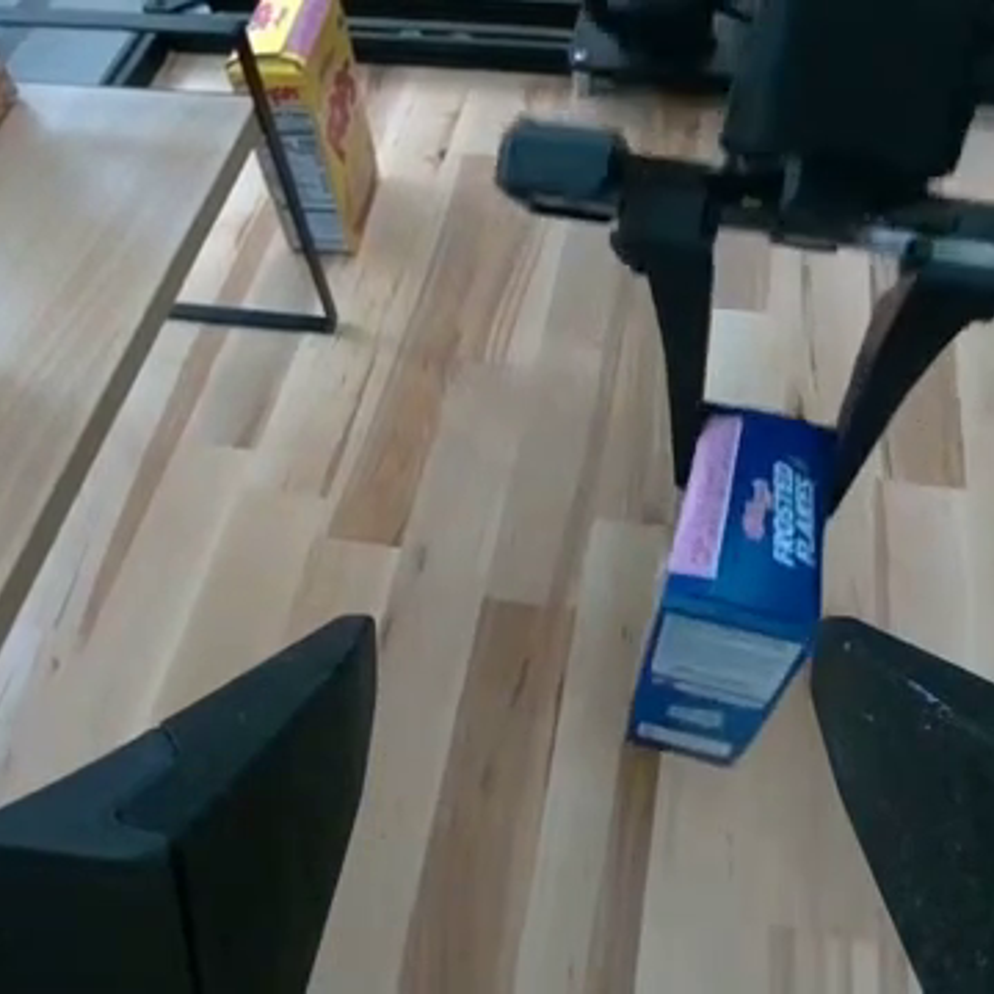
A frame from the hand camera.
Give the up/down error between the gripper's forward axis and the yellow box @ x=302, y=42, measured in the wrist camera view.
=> On the wrist cam picture, the yellow box @ x=302, y=42 is away from where the fingers aim, vertically, by 12.1 centimeters up.
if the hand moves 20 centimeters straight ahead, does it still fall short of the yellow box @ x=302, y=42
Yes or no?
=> yes
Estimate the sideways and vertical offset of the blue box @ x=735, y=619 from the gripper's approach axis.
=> The sideways and vertical offset from the gripper's axis to the blue box @ x=735, y=619 is 4.6 centimeters right and 5.6 centimeters down.
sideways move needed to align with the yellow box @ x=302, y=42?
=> Seen from the wrist camera, the yellow box @ x=302, y=42 is offset from the fingertips by 12.3 centimeters left.
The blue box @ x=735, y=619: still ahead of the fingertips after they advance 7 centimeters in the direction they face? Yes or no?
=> yes
